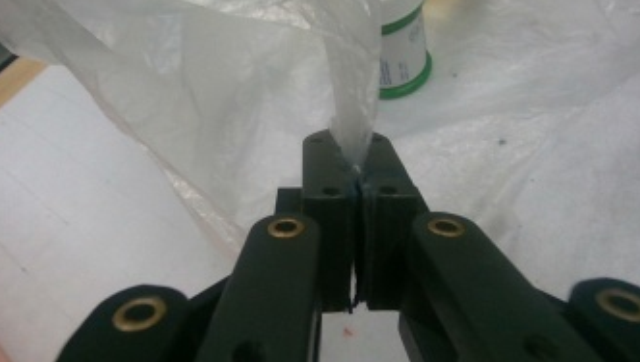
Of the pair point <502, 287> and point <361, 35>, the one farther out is point <361, 35>.
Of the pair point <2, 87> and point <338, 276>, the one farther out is point <2, 87>.
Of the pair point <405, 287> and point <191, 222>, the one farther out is point <191, 222>.
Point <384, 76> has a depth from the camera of 19.6 centimetres.
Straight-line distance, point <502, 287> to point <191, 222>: 15.9 centimetres.
